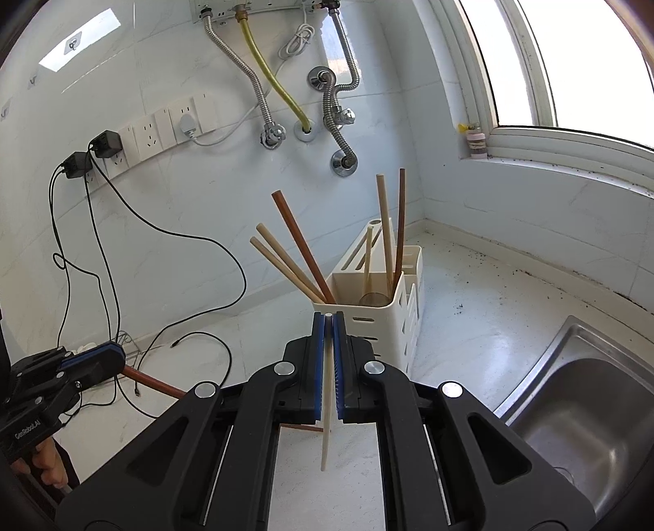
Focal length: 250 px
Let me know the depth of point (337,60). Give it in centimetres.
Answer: 44.1 cm or so.
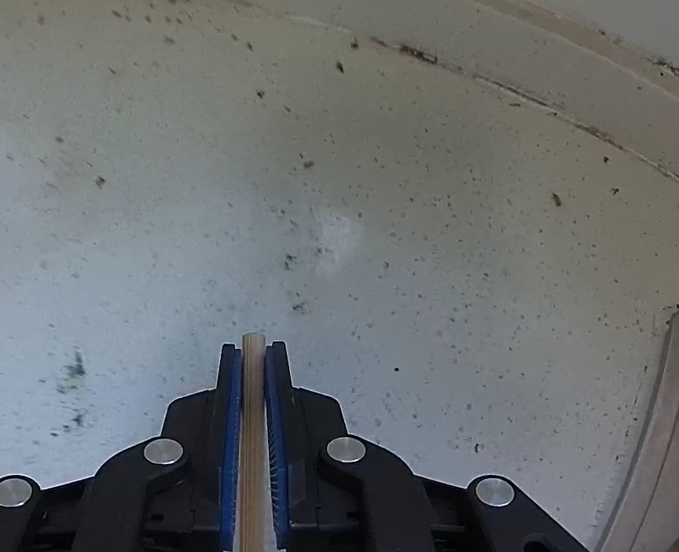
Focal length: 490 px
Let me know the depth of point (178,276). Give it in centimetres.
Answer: 15.5 cm or so.
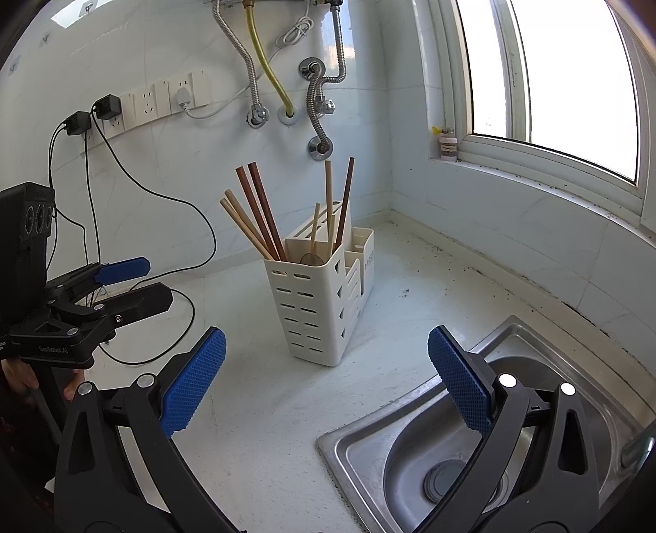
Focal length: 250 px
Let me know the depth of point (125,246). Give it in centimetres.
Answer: 47.7 cm or so.
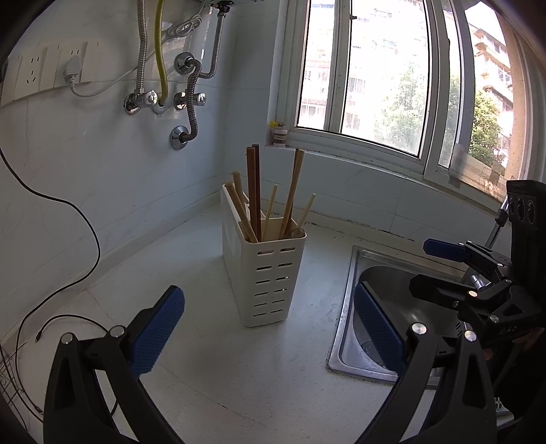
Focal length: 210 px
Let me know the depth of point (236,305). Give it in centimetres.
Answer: 35.9 cm or so.
